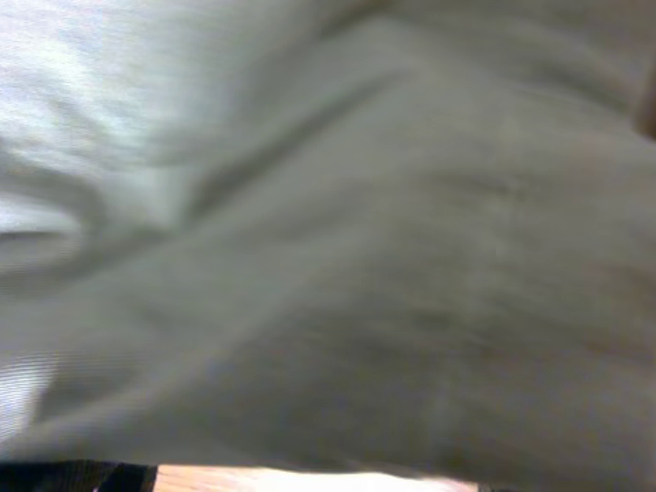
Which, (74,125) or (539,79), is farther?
(74,125)

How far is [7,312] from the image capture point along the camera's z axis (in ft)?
0.386

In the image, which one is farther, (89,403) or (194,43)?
(89,403)

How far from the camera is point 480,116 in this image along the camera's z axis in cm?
7.9

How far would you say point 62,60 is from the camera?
0.094 m

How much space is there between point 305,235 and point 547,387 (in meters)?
0.057

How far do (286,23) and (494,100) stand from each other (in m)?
0.040

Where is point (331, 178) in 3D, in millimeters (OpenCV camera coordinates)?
(1, -13, 87)

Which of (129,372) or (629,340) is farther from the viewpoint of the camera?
(129,372)

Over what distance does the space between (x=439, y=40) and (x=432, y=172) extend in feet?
0.074

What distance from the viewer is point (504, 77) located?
3.00 inches

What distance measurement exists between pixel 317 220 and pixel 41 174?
0.070m

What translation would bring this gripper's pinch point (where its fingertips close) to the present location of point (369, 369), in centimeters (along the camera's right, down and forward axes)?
(1.2, -0.7, 0.2)

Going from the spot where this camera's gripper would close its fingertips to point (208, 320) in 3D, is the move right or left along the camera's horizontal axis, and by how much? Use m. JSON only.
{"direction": "left", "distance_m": 0.025}

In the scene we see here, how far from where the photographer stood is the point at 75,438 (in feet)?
0.209

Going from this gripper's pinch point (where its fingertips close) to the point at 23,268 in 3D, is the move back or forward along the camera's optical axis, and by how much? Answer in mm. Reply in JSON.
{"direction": "forward", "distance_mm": 20}

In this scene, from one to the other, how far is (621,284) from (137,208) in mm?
101

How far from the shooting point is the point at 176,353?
0.343 feet

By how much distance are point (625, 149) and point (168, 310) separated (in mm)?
98

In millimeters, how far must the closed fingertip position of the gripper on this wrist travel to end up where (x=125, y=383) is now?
49

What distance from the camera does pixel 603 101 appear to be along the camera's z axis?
7.3cm

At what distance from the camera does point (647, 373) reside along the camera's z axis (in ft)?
0.280

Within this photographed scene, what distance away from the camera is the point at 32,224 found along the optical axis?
11.0 cm

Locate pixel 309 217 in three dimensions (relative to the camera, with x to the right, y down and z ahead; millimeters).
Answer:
(-4, -6, 90)

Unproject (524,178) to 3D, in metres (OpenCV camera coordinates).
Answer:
(0.035, -0.012, 0.081)
